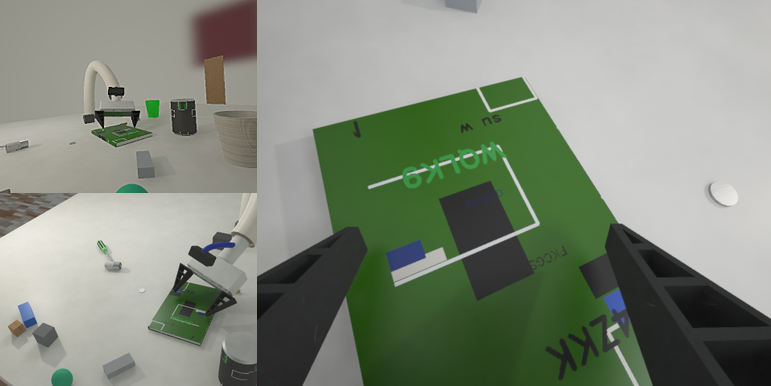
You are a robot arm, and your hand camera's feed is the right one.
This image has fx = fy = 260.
From the lens, the coin at pixel (723, 194) is about 16.9 cm away.
Of the book at pixel (476, 247) and pixel (680, 41), nearest the camera position is the book at pixel (476, 247).
The camera sees pixel (477, 213) at a depth of 13.6 cm.
Along the camera's viewing axis, pixel (699, 163) is 18.1 cm out.
Of pixel (293, 126) and pixel (650, 53), the shallower in depth is pixel (293, 126).
The distance from the camera to pixel (349, 158) comes out to 14.2 cm.
From the lens, pixel (334, 224) is about 12.6 cm away.
